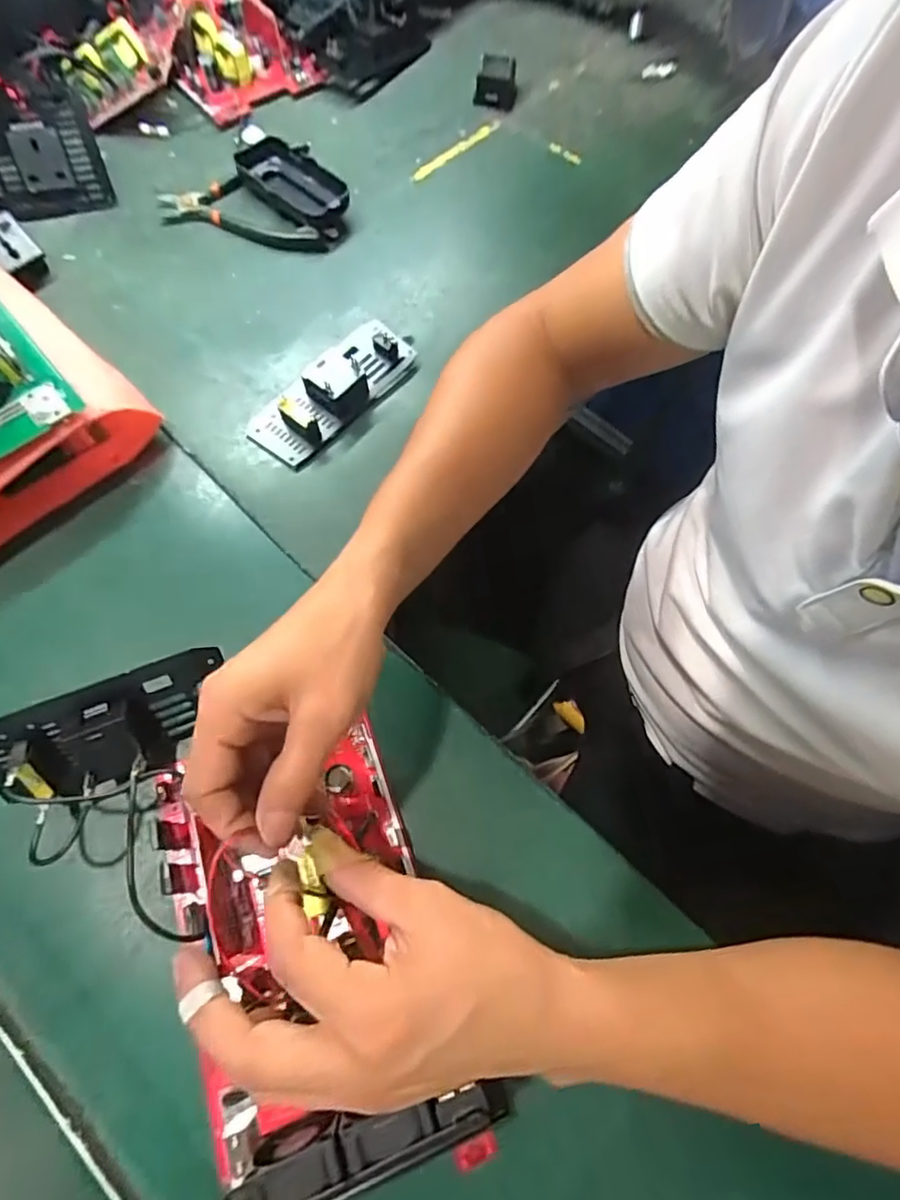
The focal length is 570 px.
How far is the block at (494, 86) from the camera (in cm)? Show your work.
Edges: (494, 53), (494, 109)
Physical size ≈ 5.6 cm
Size in the image = 109 - 53 = 56 px
Depth = focal length × physical size / size in the image = 570 × 5.6 / 56 = 57.0 cm
